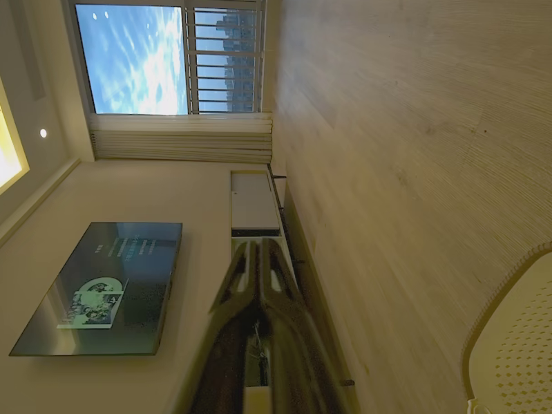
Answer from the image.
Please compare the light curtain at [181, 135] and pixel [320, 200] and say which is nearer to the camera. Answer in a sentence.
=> Of the two, the light curtain at [181, 135] and pixel [320, 200], the one nearest the camera is pixel [320, 200].
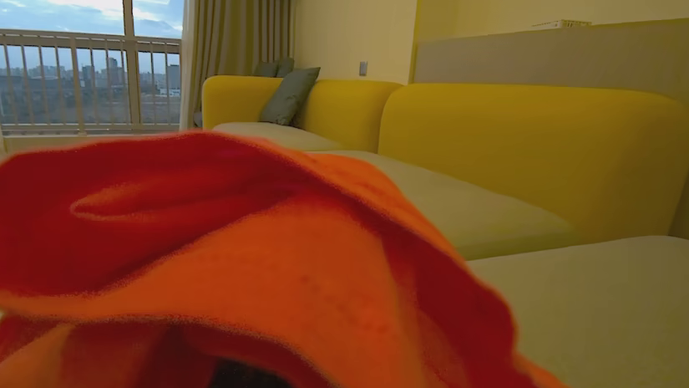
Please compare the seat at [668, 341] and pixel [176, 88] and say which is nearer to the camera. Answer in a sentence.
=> Of the two, the seat at [668, 341] and pixel [176, 88], the one nearest the camera is the seat at [668, 341].
